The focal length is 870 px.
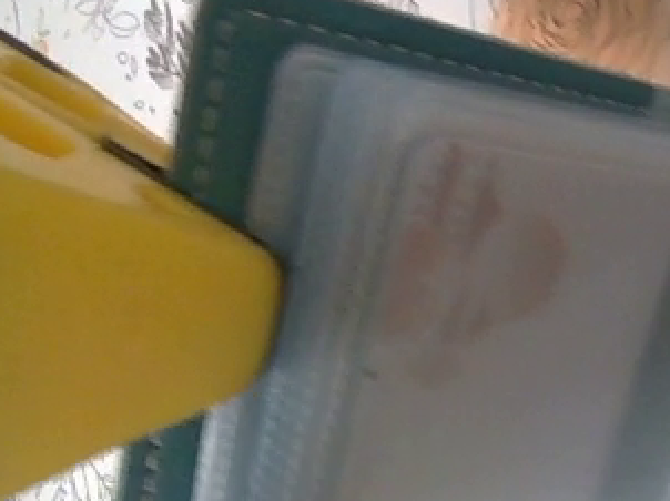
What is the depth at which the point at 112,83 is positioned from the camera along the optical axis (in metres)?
0.309

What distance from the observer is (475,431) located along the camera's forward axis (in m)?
0.097

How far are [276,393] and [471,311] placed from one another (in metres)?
0.023

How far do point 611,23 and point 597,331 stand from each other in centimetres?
8.0

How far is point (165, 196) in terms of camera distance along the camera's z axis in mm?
85

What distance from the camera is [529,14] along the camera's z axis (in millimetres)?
172

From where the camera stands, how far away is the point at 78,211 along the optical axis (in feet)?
0.238

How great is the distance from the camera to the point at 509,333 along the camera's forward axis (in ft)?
0.309

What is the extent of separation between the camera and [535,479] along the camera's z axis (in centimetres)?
10.3

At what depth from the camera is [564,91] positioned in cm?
9.6

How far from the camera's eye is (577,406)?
102mm

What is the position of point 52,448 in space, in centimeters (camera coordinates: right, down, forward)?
(-2.5, 1.8, 7.8)

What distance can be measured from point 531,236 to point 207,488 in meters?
0.045

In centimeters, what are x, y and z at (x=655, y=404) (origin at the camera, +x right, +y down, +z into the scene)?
(4.2, 2.0, 10.8)

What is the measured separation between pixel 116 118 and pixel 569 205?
0.052 meters

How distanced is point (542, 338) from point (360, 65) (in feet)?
0.118

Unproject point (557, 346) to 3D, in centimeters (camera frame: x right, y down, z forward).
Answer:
(2.6, 1.1, 9.8)

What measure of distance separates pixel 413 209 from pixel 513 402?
2.8cm
